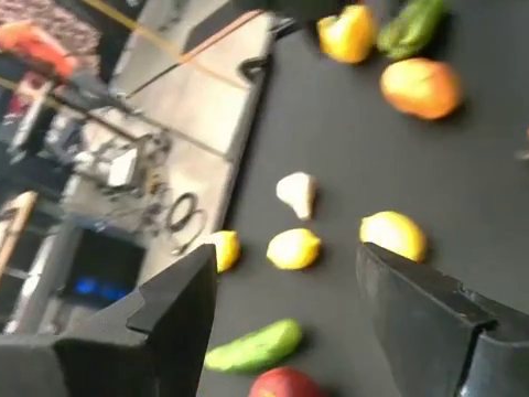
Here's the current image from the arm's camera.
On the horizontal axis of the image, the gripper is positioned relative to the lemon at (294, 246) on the left.
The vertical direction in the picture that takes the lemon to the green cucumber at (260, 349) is down.
